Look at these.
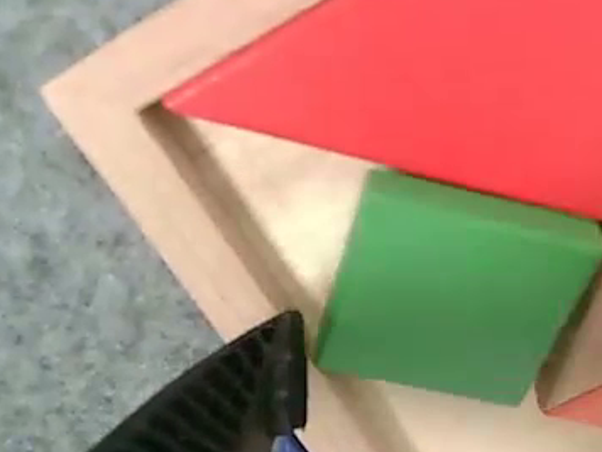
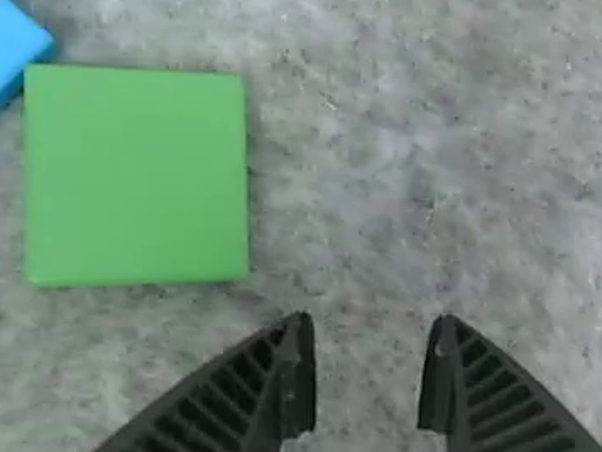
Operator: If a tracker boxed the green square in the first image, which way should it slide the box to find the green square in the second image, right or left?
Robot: left
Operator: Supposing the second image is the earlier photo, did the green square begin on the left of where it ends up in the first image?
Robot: yes
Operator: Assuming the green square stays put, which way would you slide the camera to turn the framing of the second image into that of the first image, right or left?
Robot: left
